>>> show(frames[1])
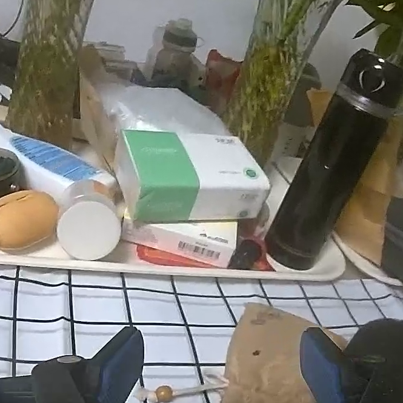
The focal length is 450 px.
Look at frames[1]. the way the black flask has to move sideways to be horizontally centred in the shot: left.
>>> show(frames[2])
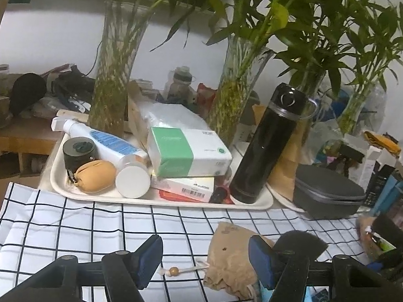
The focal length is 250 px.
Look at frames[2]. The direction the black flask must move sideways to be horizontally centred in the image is left.
